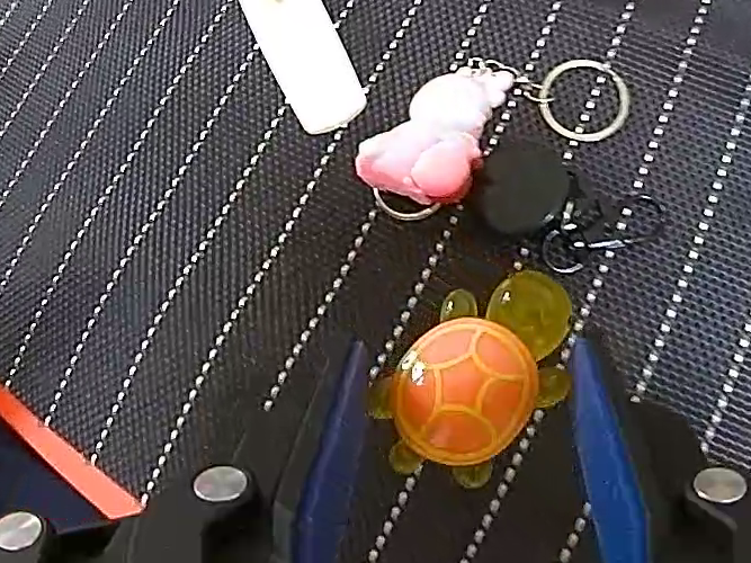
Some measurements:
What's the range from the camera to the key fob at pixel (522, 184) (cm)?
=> About 17.0cm
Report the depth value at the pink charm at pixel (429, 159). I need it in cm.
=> About 16.4cm
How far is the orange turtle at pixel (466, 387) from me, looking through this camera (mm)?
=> About 115mm
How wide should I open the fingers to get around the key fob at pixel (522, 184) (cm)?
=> About 2.5cm
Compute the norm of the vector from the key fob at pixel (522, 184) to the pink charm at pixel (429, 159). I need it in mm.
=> About 24mm
